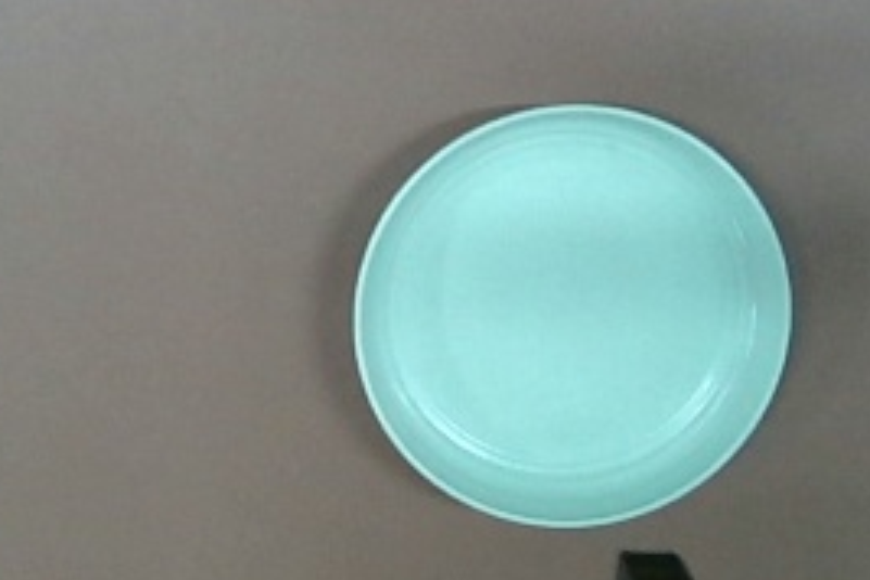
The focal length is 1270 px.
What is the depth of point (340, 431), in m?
0.611
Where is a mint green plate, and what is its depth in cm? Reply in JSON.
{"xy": [571, 314], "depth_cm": 59.8}
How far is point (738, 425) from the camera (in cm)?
58.6
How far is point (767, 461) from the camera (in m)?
0.611
